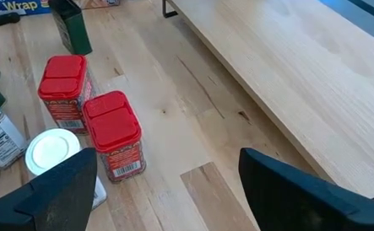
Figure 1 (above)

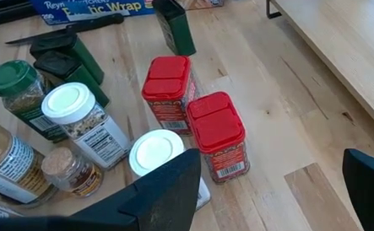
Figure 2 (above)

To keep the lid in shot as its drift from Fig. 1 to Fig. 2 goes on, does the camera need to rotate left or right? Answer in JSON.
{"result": "right"}
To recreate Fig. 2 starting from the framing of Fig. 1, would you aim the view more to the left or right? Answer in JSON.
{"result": "left"}
